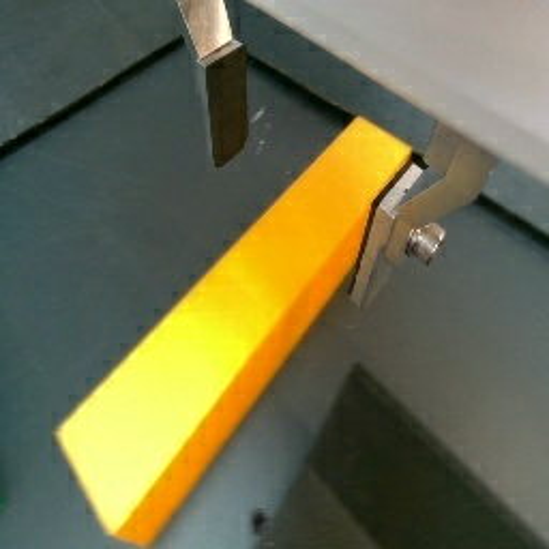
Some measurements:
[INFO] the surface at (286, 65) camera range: 29.4 centimetres
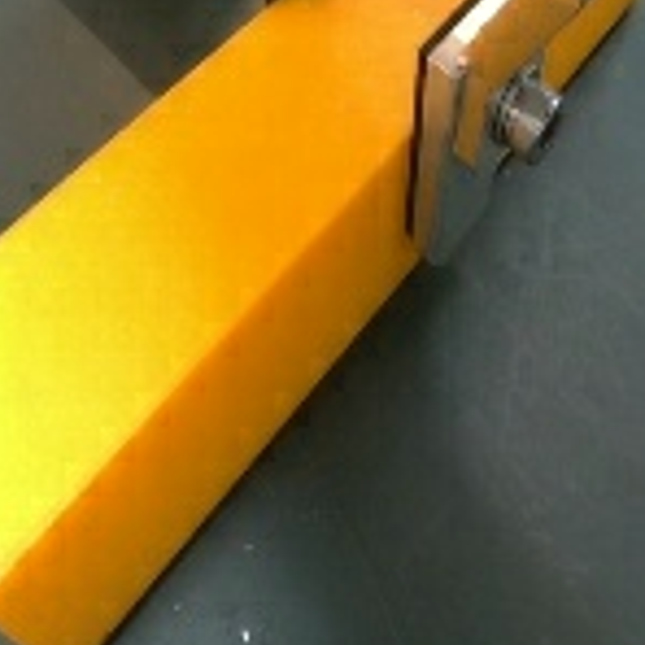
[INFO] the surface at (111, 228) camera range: 10.9 centimetres
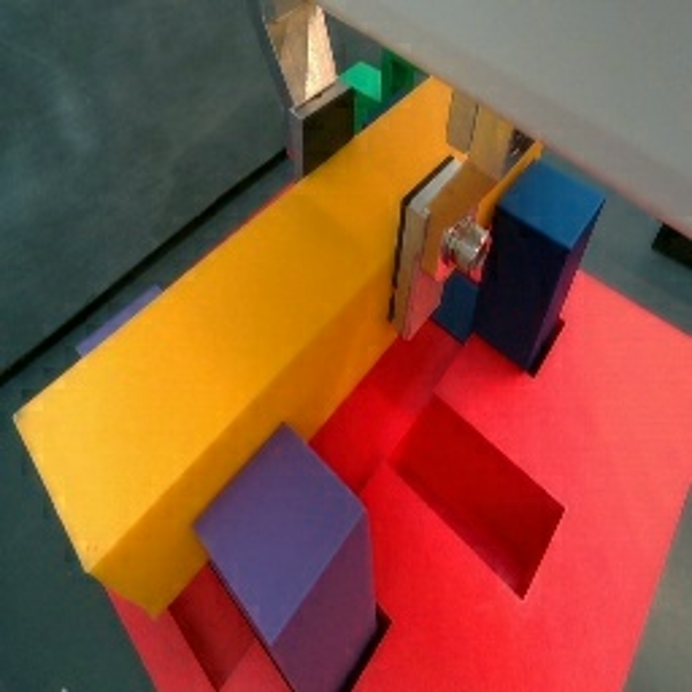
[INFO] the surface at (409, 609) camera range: 14.6 centimetres
